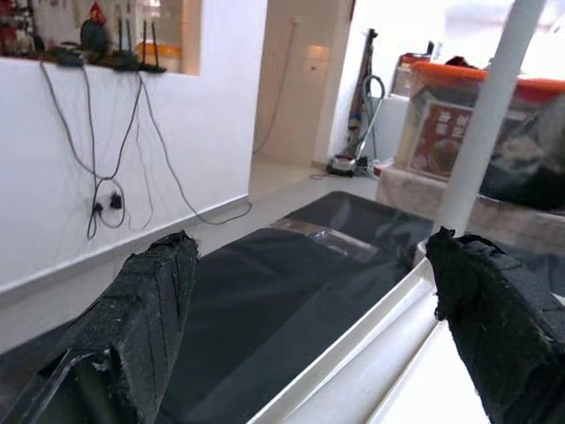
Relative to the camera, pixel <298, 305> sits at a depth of 14.6 inches.
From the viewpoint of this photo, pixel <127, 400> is 2.4 inches away.
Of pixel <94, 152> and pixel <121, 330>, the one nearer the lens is pixel <121, 330>.
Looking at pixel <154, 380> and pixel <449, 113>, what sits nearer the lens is pixel <154, 380>.
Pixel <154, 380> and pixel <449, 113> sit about 38.4 inches from each other.
